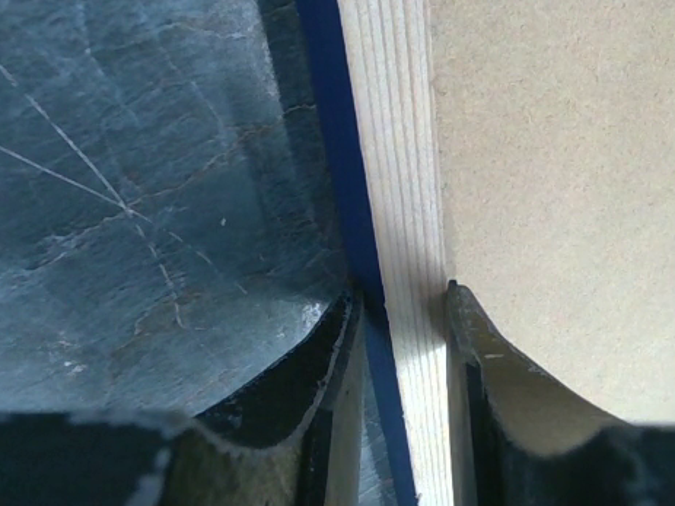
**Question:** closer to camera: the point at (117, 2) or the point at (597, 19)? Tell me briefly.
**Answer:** Closer: the point at (117, 2)

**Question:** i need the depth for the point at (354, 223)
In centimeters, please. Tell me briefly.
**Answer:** Close to 12.9 cm.

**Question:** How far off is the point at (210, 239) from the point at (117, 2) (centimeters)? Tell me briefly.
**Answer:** Close to 4.8 cm.

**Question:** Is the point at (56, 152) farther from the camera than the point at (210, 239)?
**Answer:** No.

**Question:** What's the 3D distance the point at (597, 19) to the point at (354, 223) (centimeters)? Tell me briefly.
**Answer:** They're about 6.6 cm apart.

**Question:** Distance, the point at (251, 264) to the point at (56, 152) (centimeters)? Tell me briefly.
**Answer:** Looks like 4.5 cm.

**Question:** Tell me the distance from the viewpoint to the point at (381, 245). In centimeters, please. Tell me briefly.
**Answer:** 12.4 cm or so.

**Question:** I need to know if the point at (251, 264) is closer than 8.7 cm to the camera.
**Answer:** No.

